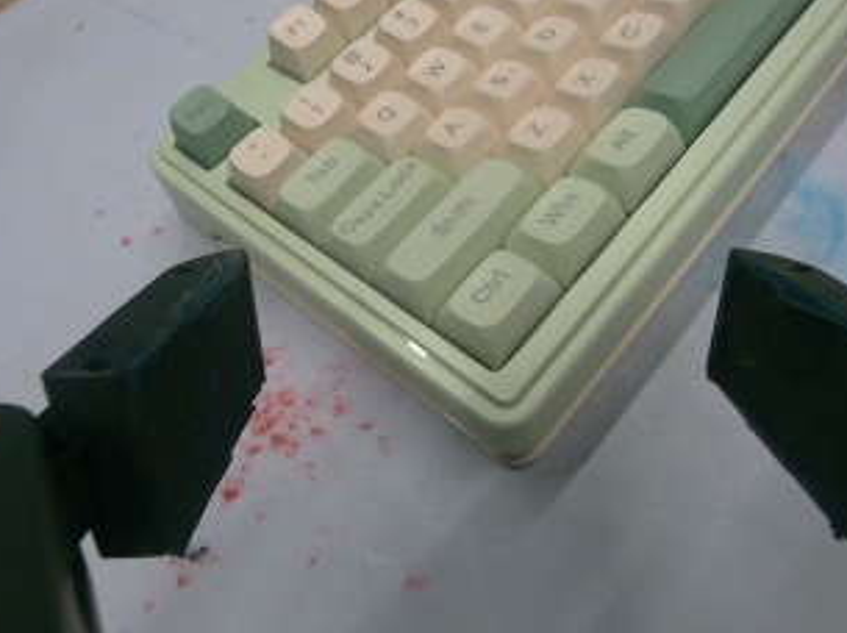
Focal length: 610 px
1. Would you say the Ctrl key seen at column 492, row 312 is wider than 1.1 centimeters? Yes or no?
Yes
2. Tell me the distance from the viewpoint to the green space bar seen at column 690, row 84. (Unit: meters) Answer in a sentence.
The depth of the green space bar seen at column 690, row 84 is 0.137 meters.
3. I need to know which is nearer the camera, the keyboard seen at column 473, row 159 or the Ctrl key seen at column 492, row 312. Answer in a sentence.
Weighing the keyboard seen at column 473, row 159 against the Ctrl key seen at column 492, row 312 for camera distance, the nearer is the Ctrl key.
